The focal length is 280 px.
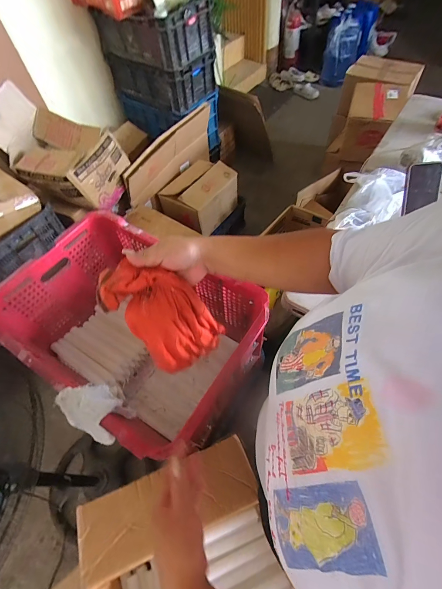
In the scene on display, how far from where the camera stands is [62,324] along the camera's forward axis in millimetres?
786

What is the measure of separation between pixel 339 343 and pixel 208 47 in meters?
1.932

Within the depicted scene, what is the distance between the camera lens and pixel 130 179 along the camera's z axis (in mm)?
1393

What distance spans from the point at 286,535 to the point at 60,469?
1.313m

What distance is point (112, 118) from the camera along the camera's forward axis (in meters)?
1.971

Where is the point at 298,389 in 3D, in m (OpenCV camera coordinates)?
(0.070, 0.087, 0.245)

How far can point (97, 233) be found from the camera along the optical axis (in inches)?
29.21

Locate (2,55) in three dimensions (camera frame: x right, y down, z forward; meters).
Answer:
(-0.930, -1.009, 1.341)

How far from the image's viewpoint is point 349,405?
0.641 feet

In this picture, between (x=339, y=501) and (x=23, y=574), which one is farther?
(x=23, y=574)

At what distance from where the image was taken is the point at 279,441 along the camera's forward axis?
25.5 cm

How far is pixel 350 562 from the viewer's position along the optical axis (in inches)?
6.89

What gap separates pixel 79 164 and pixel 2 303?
0.800 m

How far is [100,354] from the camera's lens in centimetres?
78.0

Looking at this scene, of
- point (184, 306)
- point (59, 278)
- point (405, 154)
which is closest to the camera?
point (184, 306)

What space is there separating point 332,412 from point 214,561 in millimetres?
558

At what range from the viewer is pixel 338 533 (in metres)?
0.185

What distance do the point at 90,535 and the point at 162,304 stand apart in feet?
1.615

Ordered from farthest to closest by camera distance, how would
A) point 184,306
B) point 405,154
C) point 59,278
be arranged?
point 405,154 → point 59,278 → point 184,306

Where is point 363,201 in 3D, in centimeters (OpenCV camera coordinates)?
(39.6, -25.0, 78.7)

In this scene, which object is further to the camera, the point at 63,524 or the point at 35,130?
the point at 35,130

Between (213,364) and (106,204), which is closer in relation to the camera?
(213,364)

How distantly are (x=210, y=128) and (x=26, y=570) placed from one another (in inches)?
90.57
